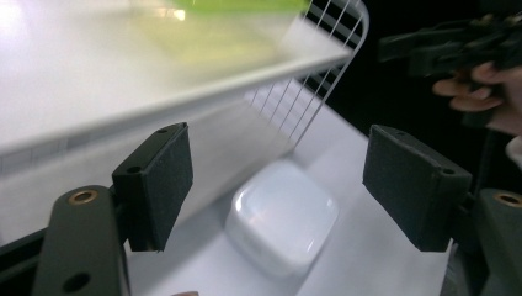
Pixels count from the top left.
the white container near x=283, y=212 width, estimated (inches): 4.4
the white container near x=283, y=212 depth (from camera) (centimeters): 31.4
